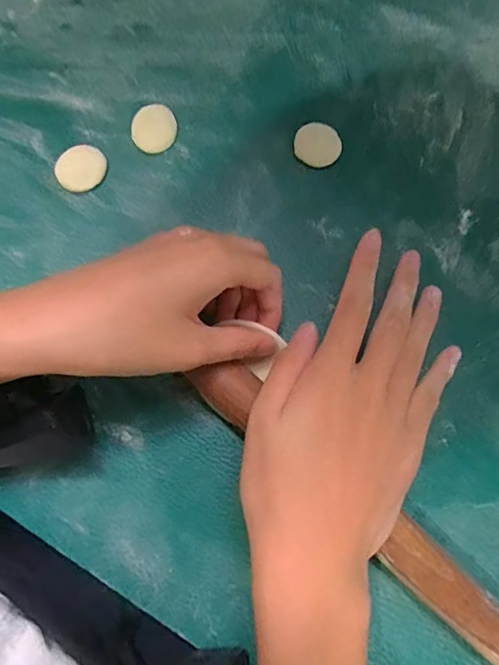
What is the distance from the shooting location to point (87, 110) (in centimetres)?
31.6

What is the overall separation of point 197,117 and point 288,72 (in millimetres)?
64

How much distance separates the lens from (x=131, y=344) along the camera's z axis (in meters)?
0.214

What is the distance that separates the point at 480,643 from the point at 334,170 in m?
0.262

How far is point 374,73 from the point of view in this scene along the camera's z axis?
319 millimetres

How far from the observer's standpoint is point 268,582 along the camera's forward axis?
0.673 feet

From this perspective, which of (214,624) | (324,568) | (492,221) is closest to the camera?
(324,568)

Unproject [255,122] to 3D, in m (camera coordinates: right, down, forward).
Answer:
(0.004, -0.131, 0.313)

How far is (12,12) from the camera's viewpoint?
331 millimetres

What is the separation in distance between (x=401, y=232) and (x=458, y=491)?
15.1 centimetres

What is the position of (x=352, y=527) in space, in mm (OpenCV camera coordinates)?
(44, 84, 215)

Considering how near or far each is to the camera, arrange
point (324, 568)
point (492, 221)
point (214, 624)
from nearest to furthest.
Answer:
point (324, 568), point (214, 624), point (492, 221)

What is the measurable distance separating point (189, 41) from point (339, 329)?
0.219 meters

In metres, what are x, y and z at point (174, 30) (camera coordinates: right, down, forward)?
(-0.049, -0.196, 0.325)

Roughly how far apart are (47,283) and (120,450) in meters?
0.106

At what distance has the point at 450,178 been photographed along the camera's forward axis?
307 millimetres

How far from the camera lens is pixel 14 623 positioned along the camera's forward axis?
0.324 metres

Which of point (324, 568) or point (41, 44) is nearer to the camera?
point (324, 568)

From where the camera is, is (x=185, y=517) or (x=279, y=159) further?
(x=279, y=159)

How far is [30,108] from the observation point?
0.317 meters

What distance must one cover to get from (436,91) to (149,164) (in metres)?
0.186

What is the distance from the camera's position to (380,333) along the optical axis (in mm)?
251

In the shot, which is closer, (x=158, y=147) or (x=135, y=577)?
(x=135, y=577)
